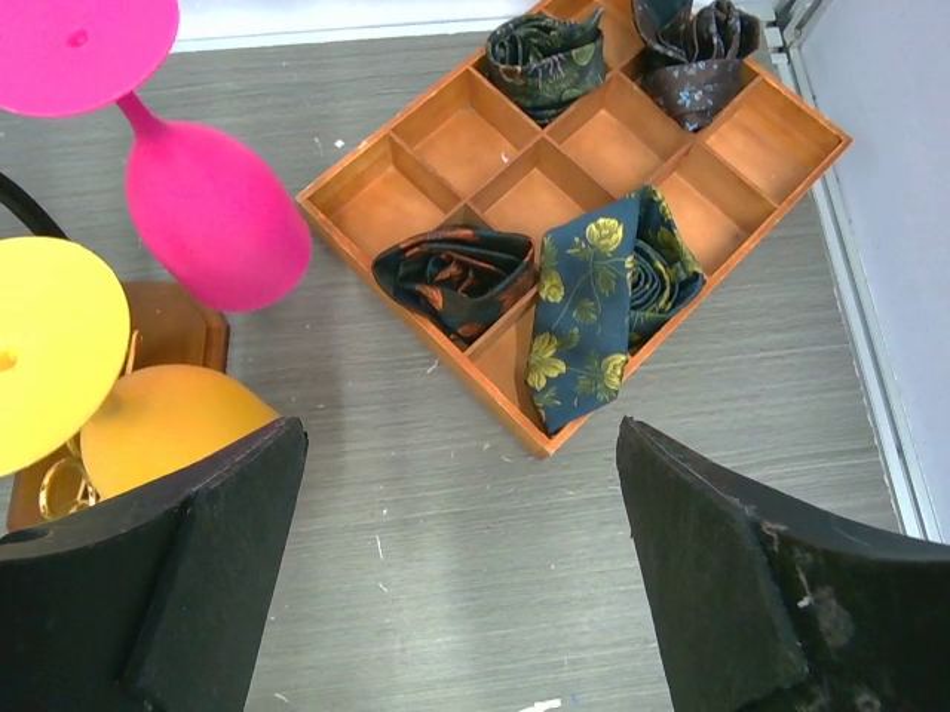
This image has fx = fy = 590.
| Euclidean distance to the orange wooden compartment tray near (472, 147) from fingertips | 0.392 m |
